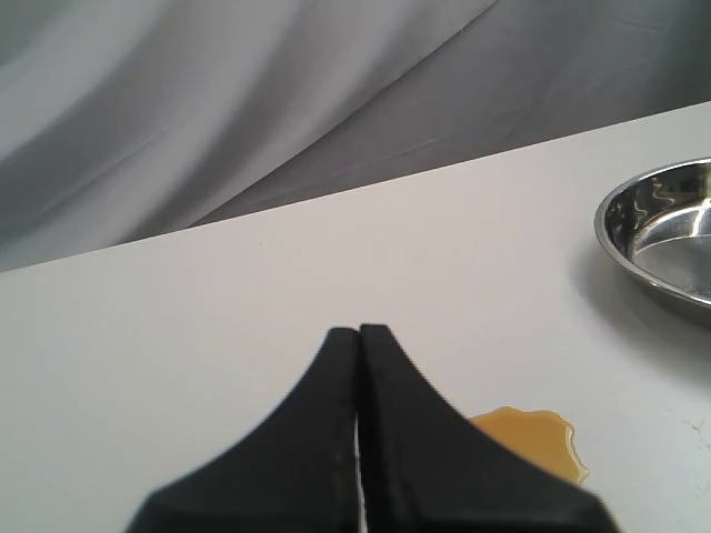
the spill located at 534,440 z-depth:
30 centimeters
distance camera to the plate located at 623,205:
43 centimeters
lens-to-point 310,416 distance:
8 centimeters
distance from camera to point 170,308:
50 centimeters
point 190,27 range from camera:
91 centimeters
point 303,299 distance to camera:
47 centimeters
